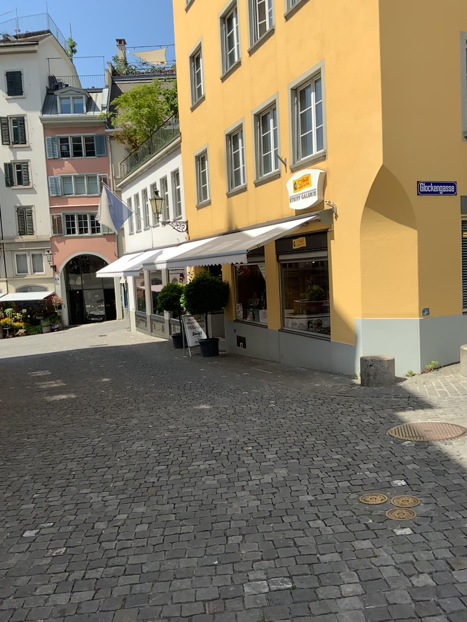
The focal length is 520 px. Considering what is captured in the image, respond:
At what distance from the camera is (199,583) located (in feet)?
8.69

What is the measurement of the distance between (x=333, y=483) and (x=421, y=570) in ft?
4.22

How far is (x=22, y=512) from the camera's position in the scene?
3.78m

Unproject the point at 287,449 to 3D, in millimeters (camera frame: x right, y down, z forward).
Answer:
(477, 1274, 4703)

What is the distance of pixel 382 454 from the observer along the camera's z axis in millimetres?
4395

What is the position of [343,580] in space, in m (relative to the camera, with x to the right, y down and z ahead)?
(0.53, 1.33, 2.54)

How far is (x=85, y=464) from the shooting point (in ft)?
15.8

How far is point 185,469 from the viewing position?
445 centimetres

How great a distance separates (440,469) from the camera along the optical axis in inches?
157

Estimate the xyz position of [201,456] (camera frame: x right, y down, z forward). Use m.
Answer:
(-0.30, 1.35, 4.72)

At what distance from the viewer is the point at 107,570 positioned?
2859 mm

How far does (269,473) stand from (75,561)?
1.67 m

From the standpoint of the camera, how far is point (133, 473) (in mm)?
4449

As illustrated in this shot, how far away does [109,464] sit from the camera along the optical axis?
476cm
